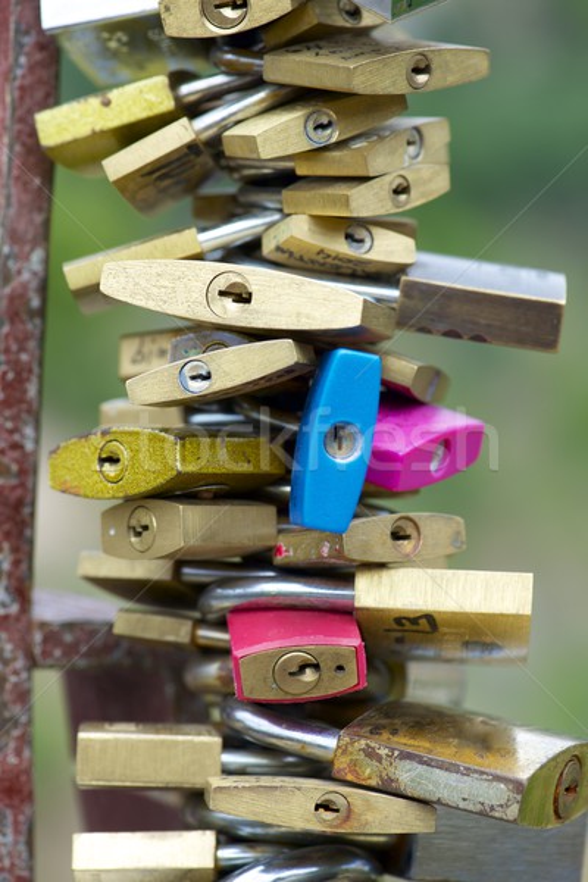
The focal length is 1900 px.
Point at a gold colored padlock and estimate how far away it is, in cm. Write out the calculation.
Position in the image: (247, 299)
Opposite edges: (103, 275), (391, 322)
Size in pixels = √((391 − 103)² + (322 − 275)²) = 292 px
Real size ≈ 5.7 cm
Distance from the camera = focal length × real size ÷ size in pixels = 1900 × 5.7 ÷ 292 = 37.1 cm
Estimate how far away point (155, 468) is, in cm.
37.4
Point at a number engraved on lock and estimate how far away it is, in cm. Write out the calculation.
Position in the image: (413, 626)
Opposite edges: (384, 629), (437, 624)
Size in pixels = √((437 − 384)² + (629 − 624)²) = 53 px
Real size ≈ 1.1 cm
Distance from the camera = focal length × real size ÷ size in pixels = 1900 × 1.1 ÷ 53 = 39.4 cm
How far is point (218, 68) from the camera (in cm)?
40.3
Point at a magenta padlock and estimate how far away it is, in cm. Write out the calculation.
Position in the image: (296, 654)
Opposite edges: (231, 650), (365, 659)
Size in pixels = √((365 − 231)² + (659 − 650)²) = 134 px
Real size ≈ 2.6 cm
Distance from the camera = focal length × real size ÷ size in pixels = 1900 × 2.6 ÷ 134 = 36.9 cm
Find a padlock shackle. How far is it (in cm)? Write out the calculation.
Position in the image: (275, 596)
Opposite edges: (199, 599), (353, 591)
Size in pixels = √((353 − 199)² + (599 − 591)²) = 154 px
Real size ≈ 3.1 cm
Distance from the camera = focal length × real size ÷ size in pixels = 1900 × 3.1 ÷ 154 = 38.2 cm
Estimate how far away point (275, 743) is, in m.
0.386
